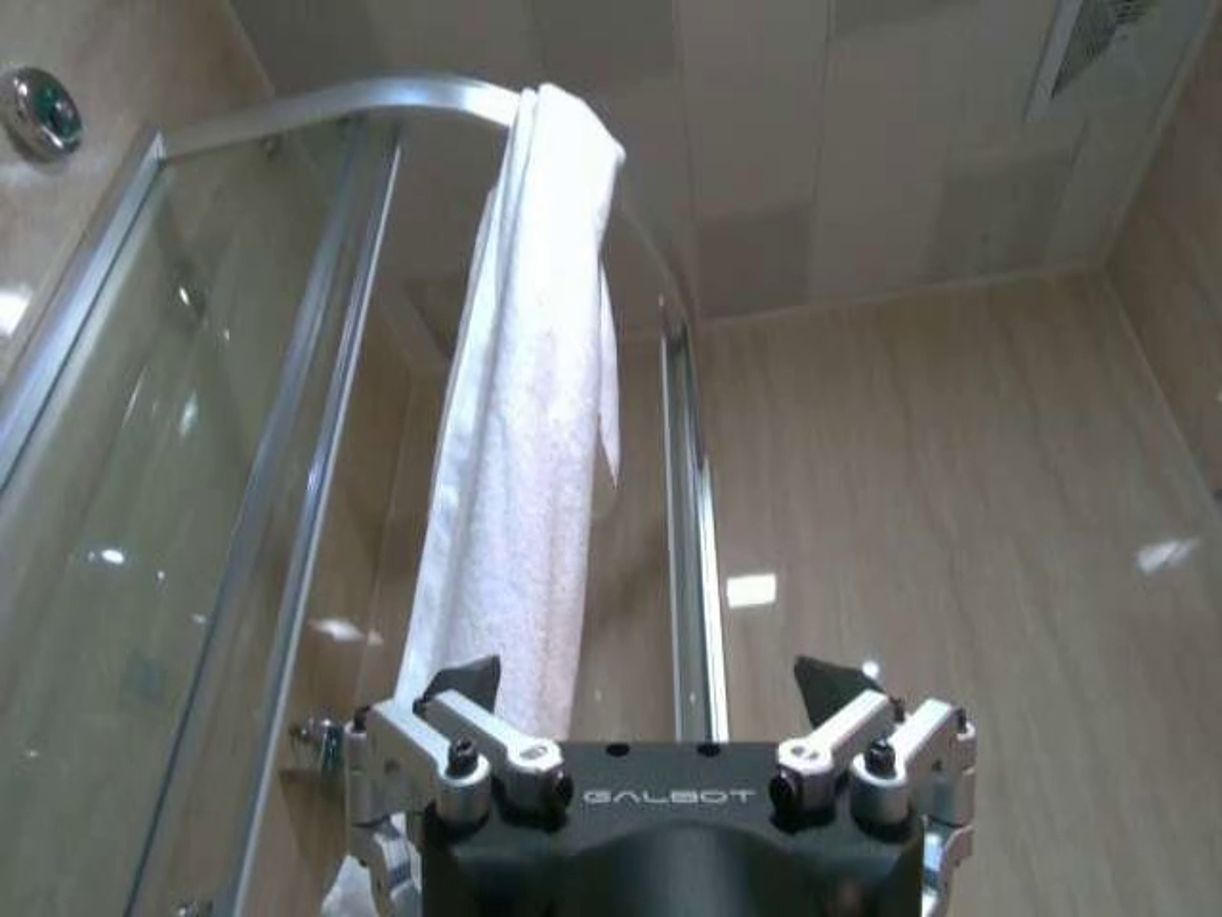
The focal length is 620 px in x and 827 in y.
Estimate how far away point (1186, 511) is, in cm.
137.3
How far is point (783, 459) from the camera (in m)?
1.596
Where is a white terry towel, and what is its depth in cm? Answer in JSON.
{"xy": [531, 396], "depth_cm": 65.0}
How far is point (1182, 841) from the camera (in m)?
1.098
